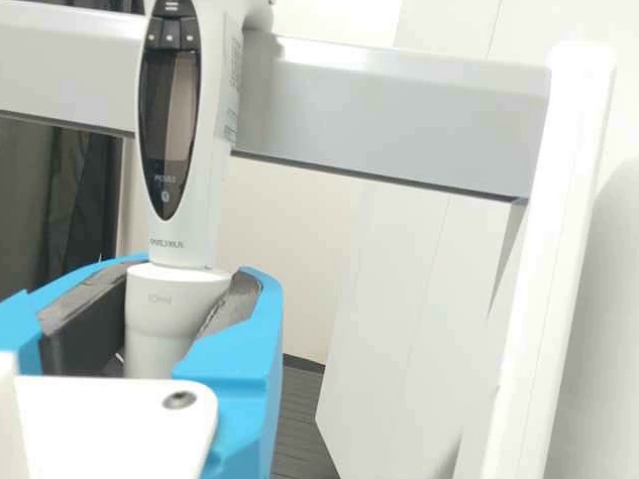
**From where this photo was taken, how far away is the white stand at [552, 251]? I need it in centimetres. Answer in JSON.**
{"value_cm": 15.3}

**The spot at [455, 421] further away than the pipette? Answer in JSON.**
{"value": true}

